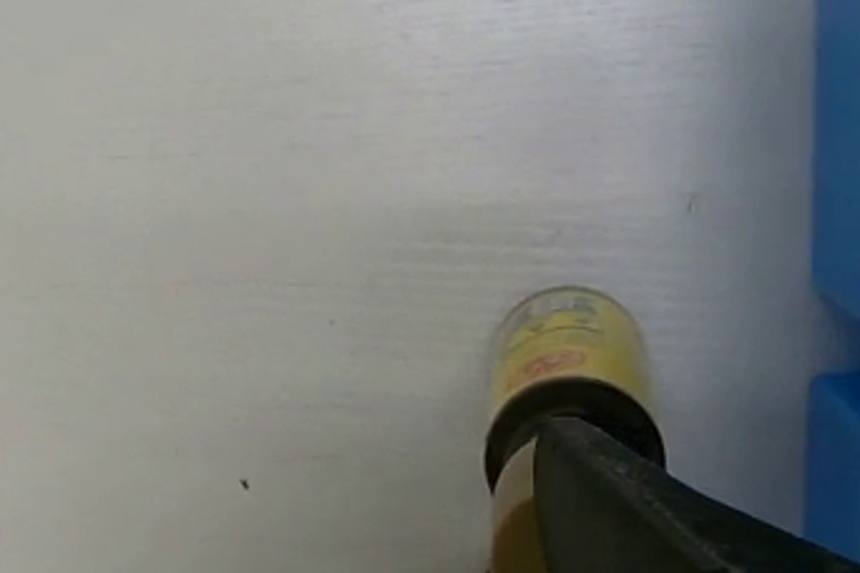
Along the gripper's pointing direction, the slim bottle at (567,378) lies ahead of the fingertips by 4 centimetres.
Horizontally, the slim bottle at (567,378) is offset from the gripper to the right.
